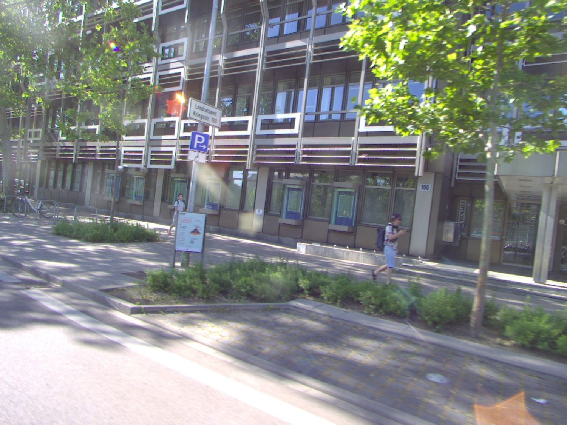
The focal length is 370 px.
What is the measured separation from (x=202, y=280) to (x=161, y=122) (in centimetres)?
1580

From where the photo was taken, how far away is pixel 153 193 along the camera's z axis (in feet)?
74.5

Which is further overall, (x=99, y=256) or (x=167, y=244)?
(x=167, y=244)

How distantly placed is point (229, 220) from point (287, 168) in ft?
13.2

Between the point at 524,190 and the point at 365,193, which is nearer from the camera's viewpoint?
the point at 524,190

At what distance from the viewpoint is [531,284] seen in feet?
31.4

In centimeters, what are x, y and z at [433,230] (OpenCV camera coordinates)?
(541, 64, 1329)

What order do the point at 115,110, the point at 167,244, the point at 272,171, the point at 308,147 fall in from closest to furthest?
the point at 115,110
the point at 167,244
the point at 308,147
the point at 272,171

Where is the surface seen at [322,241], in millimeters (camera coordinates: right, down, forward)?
(1656, 1184, 15728)

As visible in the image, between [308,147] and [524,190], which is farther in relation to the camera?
[308,147]

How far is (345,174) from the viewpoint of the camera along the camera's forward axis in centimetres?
1632

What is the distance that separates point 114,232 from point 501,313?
1212cm

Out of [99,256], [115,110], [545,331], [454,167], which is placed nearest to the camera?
[545,331]

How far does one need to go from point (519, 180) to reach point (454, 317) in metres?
6.00

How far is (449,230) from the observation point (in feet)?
46.7

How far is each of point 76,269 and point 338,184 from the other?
402 inches

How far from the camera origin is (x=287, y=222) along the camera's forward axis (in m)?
16.3

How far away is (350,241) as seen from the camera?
15044mm

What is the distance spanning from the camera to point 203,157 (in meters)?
8.74

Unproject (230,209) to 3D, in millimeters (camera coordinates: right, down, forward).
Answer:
(-2656, -148, 18948)

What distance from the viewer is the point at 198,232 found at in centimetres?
853

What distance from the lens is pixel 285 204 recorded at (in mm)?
16962

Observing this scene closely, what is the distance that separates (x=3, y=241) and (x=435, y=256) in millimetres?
13233
